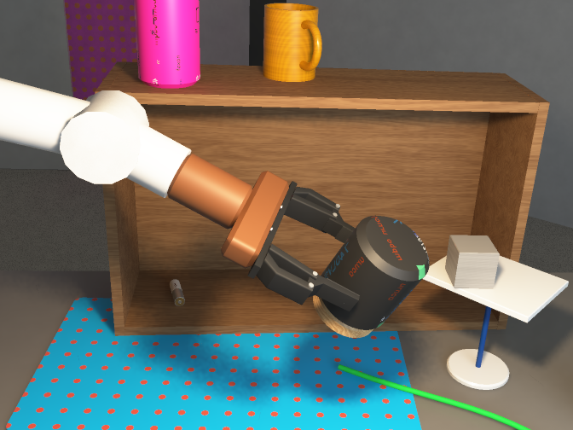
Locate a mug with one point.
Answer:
[291, 42]

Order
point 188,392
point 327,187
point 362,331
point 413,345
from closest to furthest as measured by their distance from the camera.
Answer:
point 362,331 < point 188,392 < point 413,345 < point 327,187

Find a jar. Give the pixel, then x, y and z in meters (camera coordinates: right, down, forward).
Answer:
(373, 274), at (0.075, 0.051, 0.586)

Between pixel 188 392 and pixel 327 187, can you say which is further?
pixel 327 187

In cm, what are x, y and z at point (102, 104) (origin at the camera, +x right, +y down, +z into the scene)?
(-15.6, -9.4, 59.3)

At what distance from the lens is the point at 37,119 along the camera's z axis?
22.56 inches

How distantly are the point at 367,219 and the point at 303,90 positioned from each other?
249 mm

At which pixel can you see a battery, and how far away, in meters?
(176, 293), 0.944 meters

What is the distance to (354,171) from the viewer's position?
0.985 m

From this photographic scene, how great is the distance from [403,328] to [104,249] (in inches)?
84.14

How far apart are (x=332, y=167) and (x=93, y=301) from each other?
38.2cm

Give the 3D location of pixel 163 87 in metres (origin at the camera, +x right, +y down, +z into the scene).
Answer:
(-0.139, -0.145, 0.789)

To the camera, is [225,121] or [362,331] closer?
[362,331]

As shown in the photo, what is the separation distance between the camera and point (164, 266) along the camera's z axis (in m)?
1.028

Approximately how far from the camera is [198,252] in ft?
3.354

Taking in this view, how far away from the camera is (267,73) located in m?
0.854

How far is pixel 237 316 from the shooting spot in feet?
3.025

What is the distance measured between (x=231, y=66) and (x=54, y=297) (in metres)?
0.406

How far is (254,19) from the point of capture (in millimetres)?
2878

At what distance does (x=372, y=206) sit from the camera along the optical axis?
1.010m
